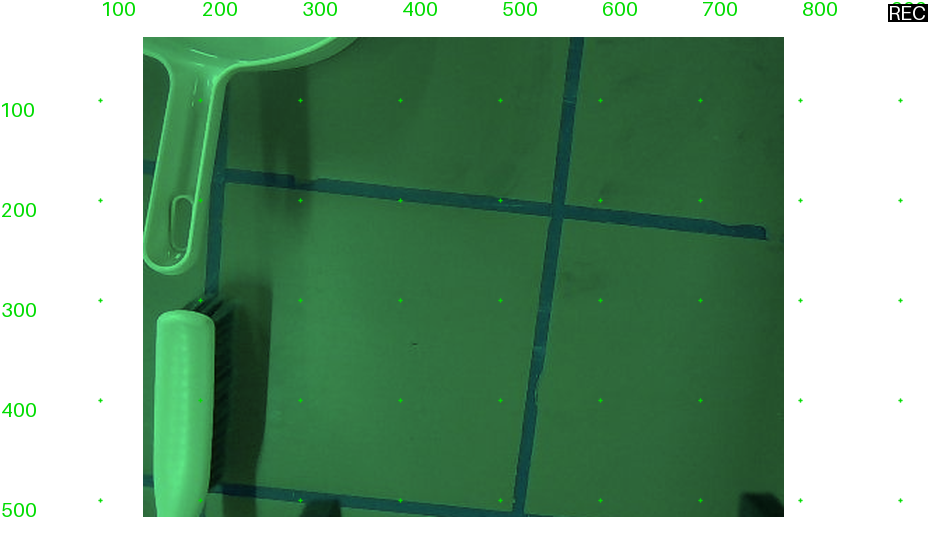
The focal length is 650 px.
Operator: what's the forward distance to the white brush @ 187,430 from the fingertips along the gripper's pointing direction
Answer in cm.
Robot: 26.9 centimeters from the fingertips.
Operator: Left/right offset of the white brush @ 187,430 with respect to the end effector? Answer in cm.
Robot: Approximately 21.6 centimeters to the left.
